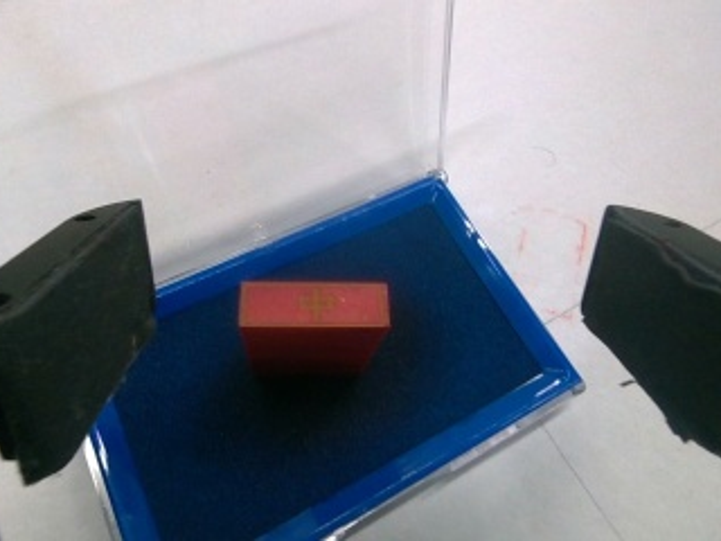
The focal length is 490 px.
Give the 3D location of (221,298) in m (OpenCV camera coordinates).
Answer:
(-0.042, 0.009, 0.146)

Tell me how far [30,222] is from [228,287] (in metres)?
0.08

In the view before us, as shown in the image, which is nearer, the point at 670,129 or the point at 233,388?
the point at 233,388

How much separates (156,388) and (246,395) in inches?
0.99

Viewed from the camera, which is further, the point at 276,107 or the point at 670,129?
the point at 670,129

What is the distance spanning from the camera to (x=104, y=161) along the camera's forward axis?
0.18 meters

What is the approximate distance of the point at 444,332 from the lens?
151 mm

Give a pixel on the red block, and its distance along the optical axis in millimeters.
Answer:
[314, 325], 104 millimeters

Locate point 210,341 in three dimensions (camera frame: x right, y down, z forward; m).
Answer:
(-0.044, 0.021, 0.140)

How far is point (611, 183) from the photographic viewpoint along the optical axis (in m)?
0.20

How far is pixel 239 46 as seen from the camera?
0.21 m

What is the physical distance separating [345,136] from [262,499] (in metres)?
0.14

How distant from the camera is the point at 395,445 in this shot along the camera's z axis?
13.4cm

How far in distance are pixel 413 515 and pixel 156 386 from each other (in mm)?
82

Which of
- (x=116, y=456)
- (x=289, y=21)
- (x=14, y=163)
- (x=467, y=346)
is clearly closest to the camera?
(x=116, y=456)

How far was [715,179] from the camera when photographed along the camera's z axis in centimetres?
21.2

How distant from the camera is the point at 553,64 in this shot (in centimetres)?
23.1

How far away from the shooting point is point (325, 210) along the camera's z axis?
0.18 metres
